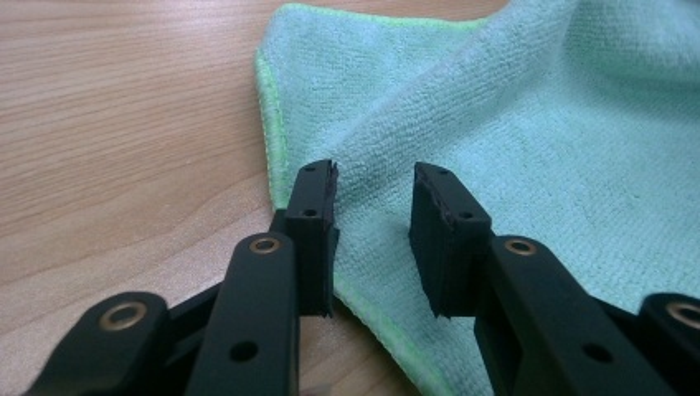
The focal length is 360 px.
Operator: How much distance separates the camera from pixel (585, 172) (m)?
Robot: Around 0.134 m.
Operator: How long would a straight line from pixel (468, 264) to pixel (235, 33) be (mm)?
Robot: Best guess: 129 mm.
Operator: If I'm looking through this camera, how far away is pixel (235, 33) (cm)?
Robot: Somewhere near 14.6 cm.
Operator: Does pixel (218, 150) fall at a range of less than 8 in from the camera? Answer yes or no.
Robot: Yes.
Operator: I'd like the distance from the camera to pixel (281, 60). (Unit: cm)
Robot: It's 11.8 cm away.
